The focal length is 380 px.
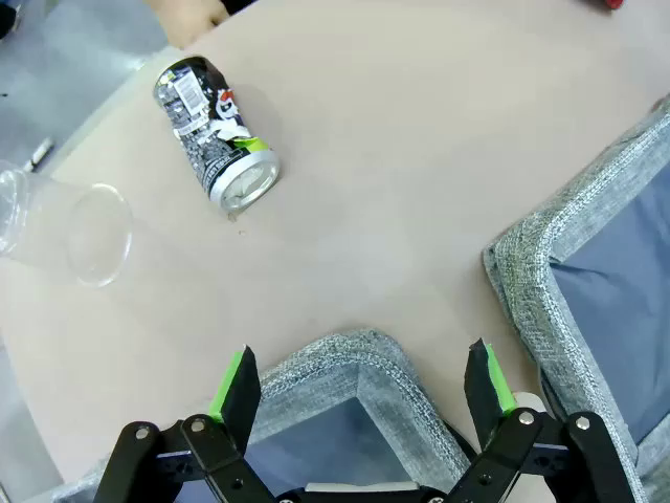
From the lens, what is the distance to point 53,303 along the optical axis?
28.3cm

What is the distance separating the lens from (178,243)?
0.870ft

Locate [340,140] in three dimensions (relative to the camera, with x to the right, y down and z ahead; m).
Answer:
(0.001, -0.080, 0.254)

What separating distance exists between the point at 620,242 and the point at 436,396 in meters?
0.163

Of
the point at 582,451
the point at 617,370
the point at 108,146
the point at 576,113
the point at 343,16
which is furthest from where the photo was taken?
the point at 108,146

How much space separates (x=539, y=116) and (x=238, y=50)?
243 millimetres

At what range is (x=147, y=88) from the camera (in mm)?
289

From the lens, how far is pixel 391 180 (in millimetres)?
245

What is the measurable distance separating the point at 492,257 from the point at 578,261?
0.194 feet

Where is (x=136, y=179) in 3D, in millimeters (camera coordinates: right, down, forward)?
(-167, -64, 278)

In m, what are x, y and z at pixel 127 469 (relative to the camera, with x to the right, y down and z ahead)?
(-0.052, 0.052, 0.073)

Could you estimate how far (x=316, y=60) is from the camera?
26.4 centimetres

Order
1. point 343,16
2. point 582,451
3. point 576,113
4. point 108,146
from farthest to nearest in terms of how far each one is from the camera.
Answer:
point 108,146 > point 343,16 > point 576,113 > point 582,451

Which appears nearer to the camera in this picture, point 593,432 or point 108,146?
point 593,432

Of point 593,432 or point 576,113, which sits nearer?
point 593,432

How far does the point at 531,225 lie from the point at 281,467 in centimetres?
21.6

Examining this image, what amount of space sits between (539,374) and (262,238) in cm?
20.2

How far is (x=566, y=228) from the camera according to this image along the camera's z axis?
0.144 m

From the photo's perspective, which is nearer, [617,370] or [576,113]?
[617,370]

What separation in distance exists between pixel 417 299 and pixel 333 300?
0.053m

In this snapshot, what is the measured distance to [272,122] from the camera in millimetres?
263

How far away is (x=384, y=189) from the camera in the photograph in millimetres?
245

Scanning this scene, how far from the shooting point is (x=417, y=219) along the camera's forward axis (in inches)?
9.45
